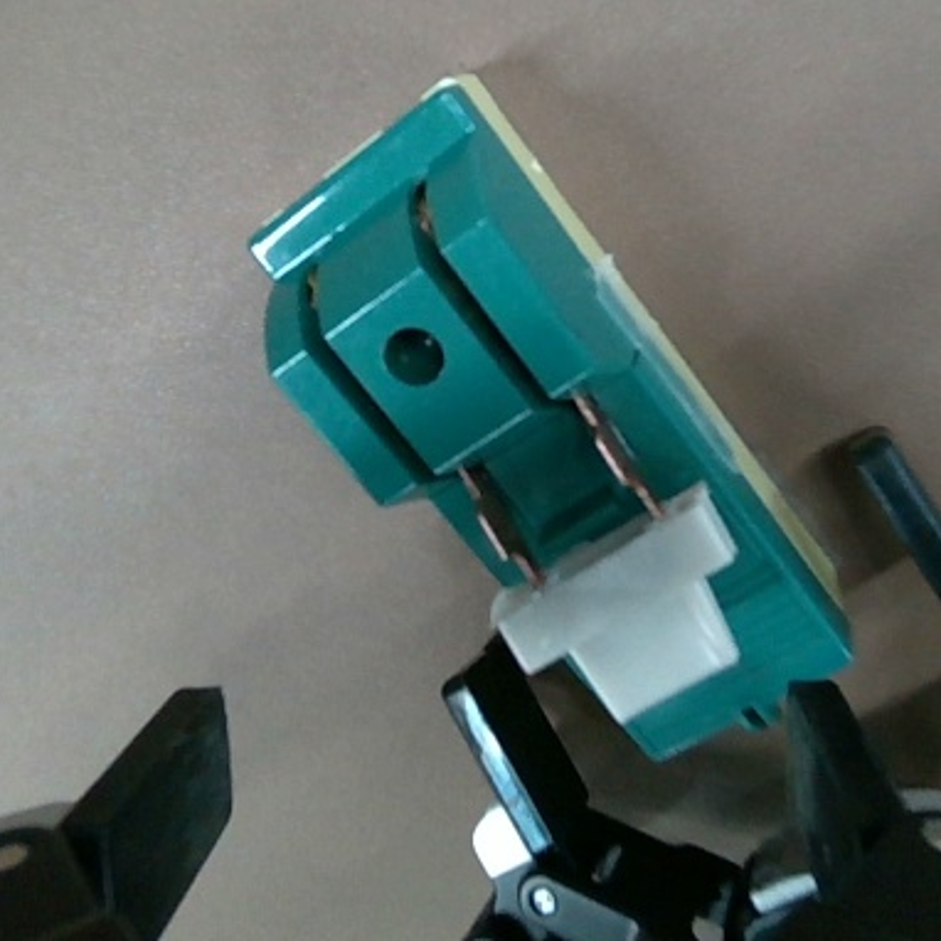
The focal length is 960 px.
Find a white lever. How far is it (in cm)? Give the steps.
Position in the image: (629, 621)
Opposite edges: (599, 554), (677, 694)
Size in pixels = sqrt((677 - 599)^2 + (694 - 554)^2) = 160 px
Real size: about 2.5 cm
Depth = focal length * real size / size in pixels = 960 * 2.5 / 160 = 15.0 cm
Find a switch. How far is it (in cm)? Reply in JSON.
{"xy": [520, 427], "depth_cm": 13.6}
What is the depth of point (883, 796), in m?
0.115
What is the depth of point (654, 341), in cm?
16.6
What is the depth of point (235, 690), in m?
0.215
